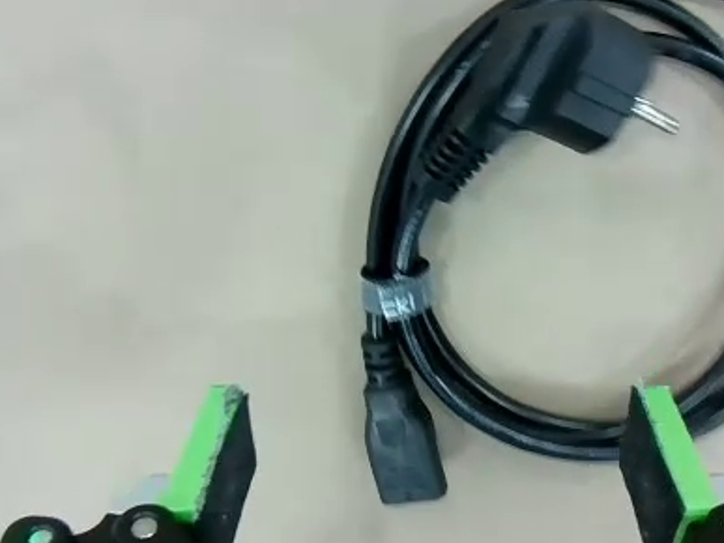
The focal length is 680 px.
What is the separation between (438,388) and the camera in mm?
209

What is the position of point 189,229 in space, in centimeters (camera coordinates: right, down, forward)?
(-5.5, -1.3, 21.4)

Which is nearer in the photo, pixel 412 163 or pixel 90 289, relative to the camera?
pixel 412 163

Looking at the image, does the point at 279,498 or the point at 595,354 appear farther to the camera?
the point at 279,498

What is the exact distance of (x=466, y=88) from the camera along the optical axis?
0.569 ft

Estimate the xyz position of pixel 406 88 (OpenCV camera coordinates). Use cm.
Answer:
(1.3, -5.3, 19.4)

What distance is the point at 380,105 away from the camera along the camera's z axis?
19.6cm

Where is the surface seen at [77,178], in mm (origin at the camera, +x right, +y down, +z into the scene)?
(-95, -30, 212)

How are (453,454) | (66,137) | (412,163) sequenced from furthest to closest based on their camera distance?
(453,454), (66,137), (412,163)

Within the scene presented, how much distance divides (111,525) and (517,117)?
0.420ft

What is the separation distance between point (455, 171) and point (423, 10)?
0.165 ft

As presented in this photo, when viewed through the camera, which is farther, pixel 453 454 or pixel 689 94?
pixel 453 454

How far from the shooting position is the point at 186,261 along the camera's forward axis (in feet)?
0.71

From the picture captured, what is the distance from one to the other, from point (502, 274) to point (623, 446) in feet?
0.27

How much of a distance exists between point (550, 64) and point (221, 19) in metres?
0.10

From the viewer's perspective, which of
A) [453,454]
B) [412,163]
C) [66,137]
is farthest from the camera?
[453,454]

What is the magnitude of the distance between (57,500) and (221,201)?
0.15 meters

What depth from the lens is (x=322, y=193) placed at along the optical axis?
0.677 feet

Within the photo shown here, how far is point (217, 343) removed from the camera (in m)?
0.23

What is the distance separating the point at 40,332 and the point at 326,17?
0.495ft

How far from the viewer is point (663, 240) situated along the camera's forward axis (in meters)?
0.20

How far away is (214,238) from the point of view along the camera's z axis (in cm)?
21.4

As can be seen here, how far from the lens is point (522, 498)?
0.23 metres
